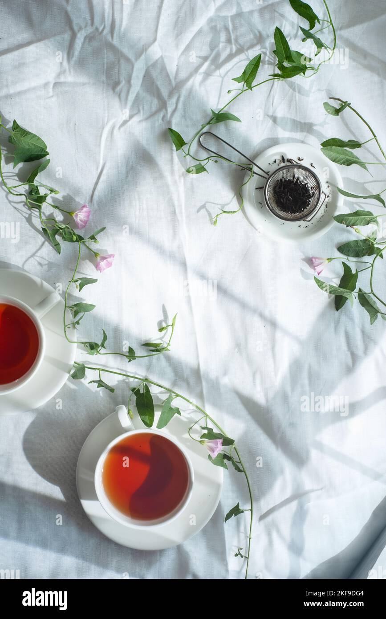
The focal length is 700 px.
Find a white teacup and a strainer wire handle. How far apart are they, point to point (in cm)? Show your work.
White teacup: at (100, 470), depth ~ 68.9 cm
Strainer wire handle: at (233, 149), depth ~ 75.2 cm
Gap in the image plane ~ 35.4 cm
Depth gap = 75.2 - 68.9 = 6.3 cm
Straight-line distance = sqrt(gap in the image plane**2 + depth gap**2) = sqrt(35.4**2 + 6.3**2) = 36.0 cm
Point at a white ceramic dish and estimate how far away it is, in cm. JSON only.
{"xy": [150, 533], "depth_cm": 72.3}
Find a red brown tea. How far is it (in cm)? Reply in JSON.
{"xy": [145, 476], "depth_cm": 70.6}
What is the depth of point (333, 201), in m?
0.755
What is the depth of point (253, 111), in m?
0.757
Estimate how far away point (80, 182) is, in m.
0.748
